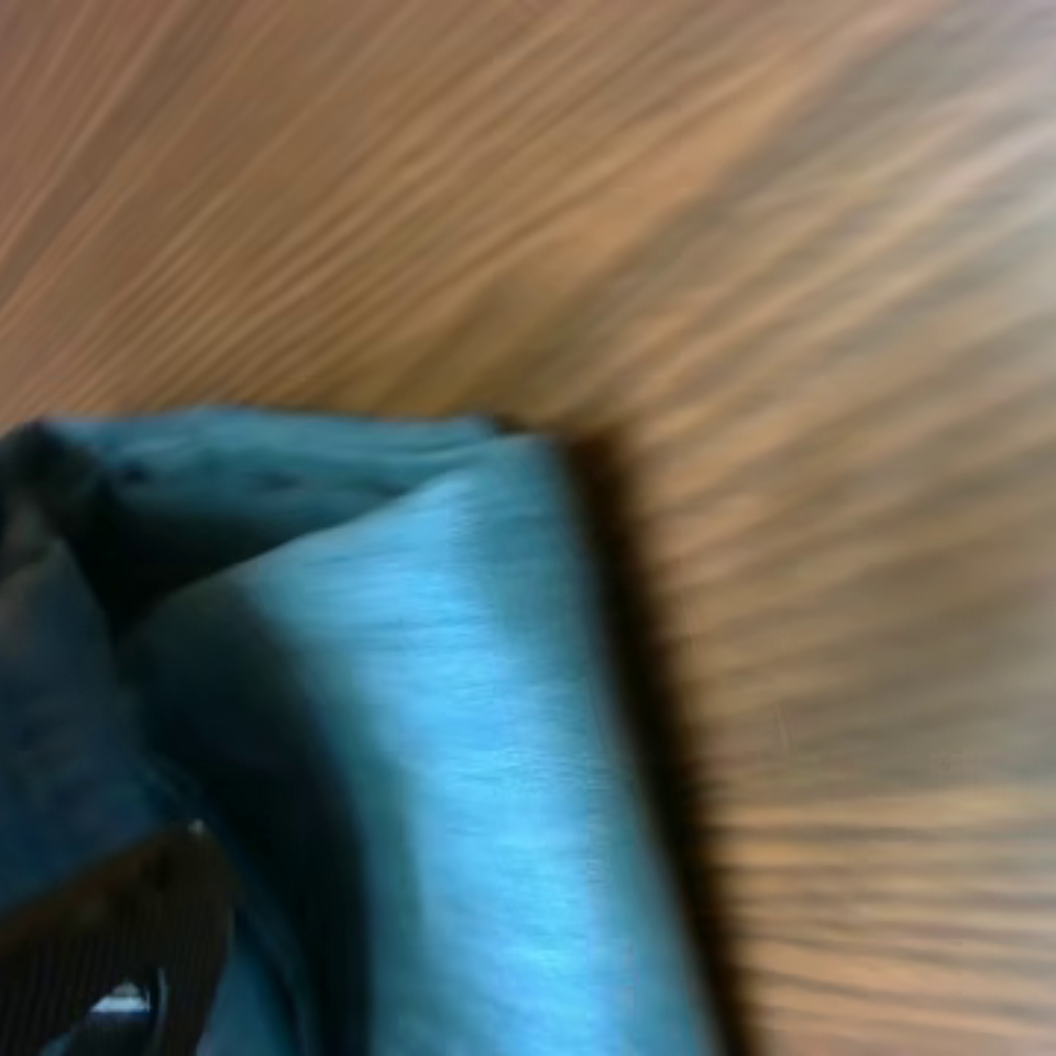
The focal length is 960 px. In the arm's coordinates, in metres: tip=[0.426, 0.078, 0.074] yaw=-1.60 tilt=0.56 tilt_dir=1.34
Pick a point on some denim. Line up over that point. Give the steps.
Denim: pixel (221, 614)
Where the gripper would land: (922, 605)
Gap right in the image ≈ -0.151 m
Gap up in the image ≈ -0.026 m
Image right, in the arm's axes = (cos(yaw), sin(yaw)) = (cos(-1.60), sin(-1.60)) = (-0.029, -1.000)
Image up, in the arm's axes = (-sin(yaw), cos(yaw)) = (1.000, -0.029)
Move = gap right × image right + gap up × image up = -0.151 × (-0.029, -1.000) + (-0.026) × (1.000, -0.029) = (-0.022, 0.152) m
Goal = tip + move = (0.426, 0.078) + (-0.022, 0.152) = (0.404, 0.230) m
Length of the move = √((-0.022)² + 0.152²) = 0.154 m
Lined up before the move (within 0.02 m)? 0.154 ≥ 0.02, so no
